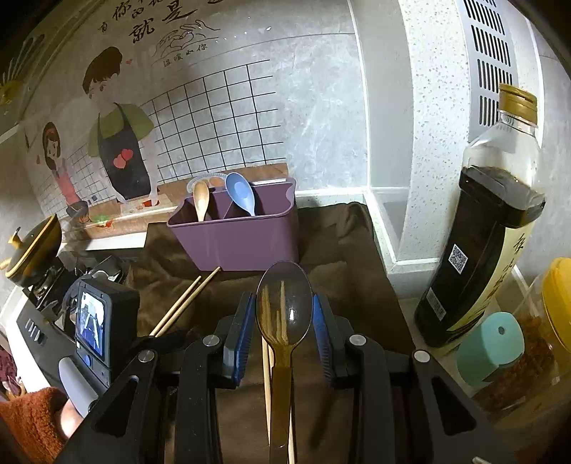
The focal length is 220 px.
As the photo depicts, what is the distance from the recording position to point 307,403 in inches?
6.99

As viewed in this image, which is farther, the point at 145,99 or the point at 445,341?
the point at 145,99

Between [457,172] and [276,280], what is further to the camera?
[457,172]

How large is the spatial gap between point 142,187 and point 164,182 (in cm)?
7.9

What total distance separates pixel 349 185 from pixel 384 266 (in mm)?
201

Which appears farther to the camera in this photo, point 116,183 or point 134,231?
point 134,231

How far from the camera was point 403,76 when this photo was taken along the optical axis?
0.131 meters

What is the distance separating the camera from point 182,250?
15.94 inches

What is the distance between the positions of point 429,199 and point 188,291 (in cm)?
34.4

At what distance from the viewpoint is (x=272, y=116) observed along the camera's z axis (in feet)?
1.077

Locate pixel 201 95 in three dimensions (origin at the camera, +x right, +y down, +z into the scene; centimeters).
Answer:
(-14.8, -26.3, 30.8)

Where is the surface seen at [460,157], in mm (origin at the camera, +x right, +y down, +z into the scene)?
(166, -80, 147)

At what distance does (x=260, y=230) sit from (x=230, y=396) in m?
0.204

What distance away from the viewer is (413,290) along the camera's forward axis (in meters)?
0.244

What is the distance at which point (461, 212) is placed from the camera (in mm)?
129

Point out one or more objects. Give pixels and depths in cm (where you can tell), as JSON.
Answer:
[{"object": "dark sauce bottle", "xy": [481, 250]}, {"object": "teal cap", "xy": [489, 346]}, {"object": "translucent brown spoon", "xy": [284, 296], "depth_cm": 12.2}, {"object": "yellow-lidded jar", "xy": [549, 321]}, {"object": "rust sleeve", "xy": [29, 420]}]

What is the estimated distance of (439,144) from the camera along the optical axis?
5.75 inches

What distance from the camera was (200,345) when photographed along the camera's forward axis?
0.074 metres
